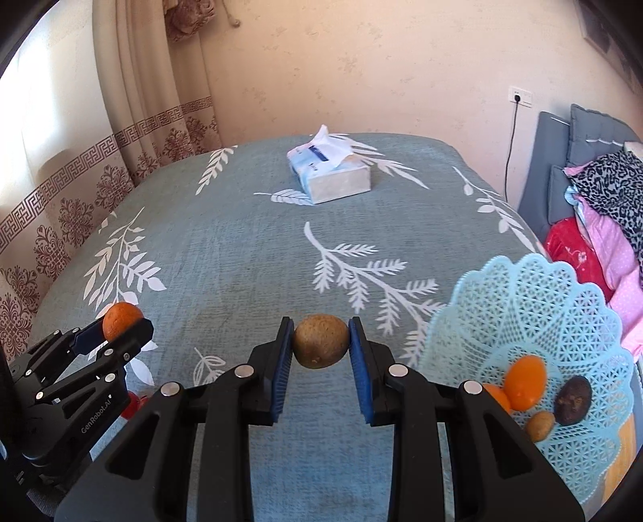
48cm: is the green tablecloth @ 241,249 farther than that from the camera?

No

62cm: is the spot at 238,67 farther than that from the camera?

Yes

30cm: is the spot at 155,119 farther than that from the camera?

Yes

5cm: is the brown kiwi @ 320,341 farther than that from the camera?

Yes

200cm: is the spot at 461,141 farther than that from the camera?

No

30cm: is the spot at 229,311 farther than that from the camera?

No

